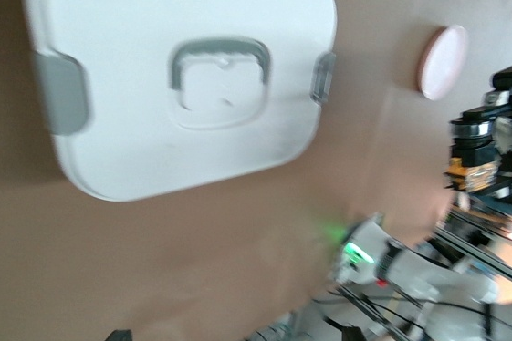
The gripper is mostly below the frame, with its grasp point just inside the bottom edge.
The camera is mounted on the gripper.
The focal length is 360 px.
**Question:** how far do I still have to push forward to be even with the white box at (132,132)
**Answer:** 0.20m.

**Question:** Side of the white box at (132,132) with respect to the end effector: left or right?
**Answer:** Left.

